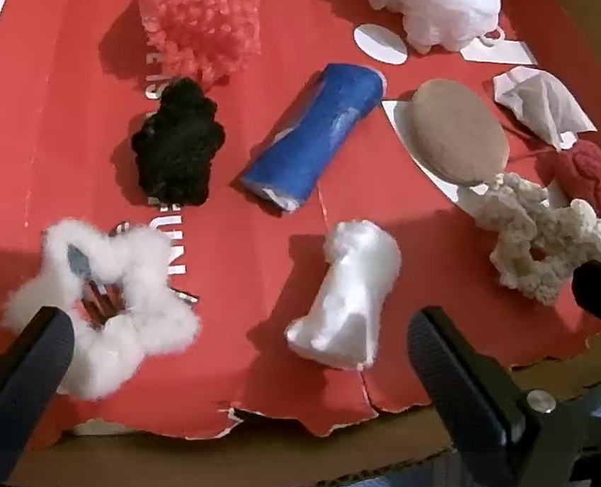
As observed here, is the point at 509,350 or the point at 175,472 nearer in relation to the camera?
the point at 175,472

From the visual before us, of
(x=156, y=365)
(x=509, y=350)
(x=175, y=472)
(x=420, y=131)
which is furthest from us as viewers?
(x=420, y=131)

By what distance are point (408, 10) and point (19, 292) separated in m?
0.221

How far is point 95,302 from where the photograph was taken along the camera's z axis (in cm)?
13.2

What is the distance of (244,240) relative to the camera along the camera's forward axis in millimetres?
163

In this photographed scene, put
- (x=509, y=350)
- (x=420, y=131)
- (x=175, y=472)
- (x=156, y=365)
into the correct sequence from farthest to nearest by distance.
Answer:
(x=420, y=131) > (x=509, y=350) > (x=156, y=365) > (x=175, y=472)

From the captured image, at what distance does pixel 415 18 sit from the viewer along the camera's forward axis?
7.93 inches

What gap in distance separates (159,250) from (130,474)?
7.6 cm

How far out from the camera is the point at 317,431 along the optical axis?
12.0 centimetres

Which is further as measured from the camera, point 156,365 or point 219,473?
point 156,365

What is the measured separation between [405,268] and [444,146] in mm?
58

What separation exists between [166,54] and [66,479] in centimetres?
16.1

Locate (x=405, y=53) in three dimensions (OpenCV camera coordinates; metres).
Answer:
(0.061, -0.102, 0.218)

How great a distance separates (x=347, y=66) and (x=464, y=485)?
182 mm

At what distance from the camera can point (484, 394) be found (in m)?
0.079

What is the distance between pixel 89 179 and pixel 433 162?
14.7 centimetres

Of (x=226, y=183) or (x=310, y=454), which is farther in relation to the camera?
(x=226, y=183)

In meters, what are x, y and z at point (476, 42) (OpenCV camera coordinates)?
(0.116, -0.122, 0.238)

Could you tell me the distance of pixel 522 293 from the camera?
172 millimetres

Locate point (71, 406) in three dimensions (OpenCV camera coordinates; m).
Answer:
(-0.072, 0.056, 0.121)

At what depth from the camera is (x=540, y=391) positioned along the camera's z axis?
0.077 meters

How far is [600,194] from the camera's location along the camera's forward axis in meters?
0.176

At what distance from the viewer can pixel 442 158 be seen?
18.3 cm
